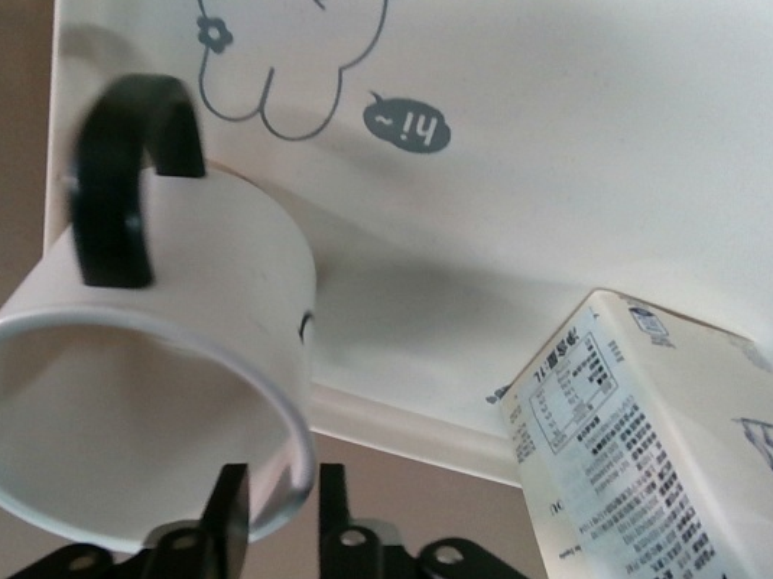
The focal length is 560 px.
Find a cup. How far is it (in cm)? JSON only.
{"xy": [143, 363], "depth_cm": 21.2}
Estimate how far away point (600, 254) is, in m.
0.200
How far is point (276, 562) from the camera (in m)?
0.363
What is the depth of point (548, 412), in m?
0.213
